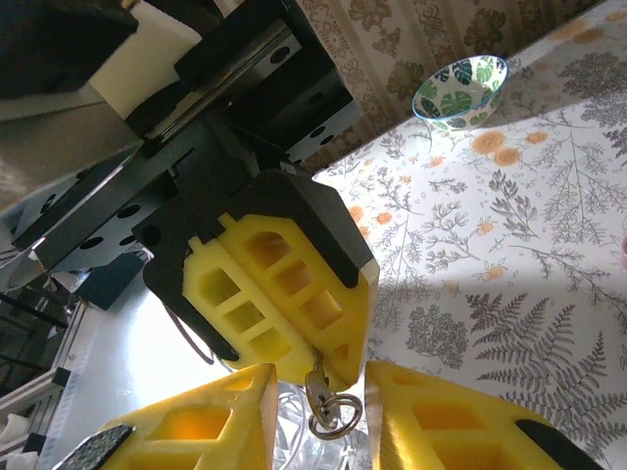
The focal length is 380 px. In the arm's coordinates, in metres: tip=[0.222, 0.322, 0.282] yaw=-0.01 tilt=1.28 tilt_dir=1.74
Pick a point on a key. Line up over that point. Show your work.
Key: at (315, 378)
Going straight down, the gripper lands at: (321, 380)
Offset right in the image ≈ -0.006 m
Offset up in the image ≈ 0.006 m
Image right, in the arm's axes = (cos(yaw), sin(yaw)) = (cos(-0.01), sin(-0.01)) = (1.000, -0.010)
Image up, in the arm's axes = (-sin(yaw), cos(yaw)) = (0.010, 1.000)
Move = offset right * image right + offset up * image up = -0.006 * (1.000, -0.010) + 0.006 * (0.010, 1.000) = (-0.006, 0.006) m
New position = tip + move = (0.222, 0.322) + (-0.006, 0.006) = (0.216, 0.328) m
Length of the move = sqrt((-0.006)^2 + 0.006^2) = 0.008 m
Lined up before the move (within 0.02 m)? 0.008 < 0.02, so yes
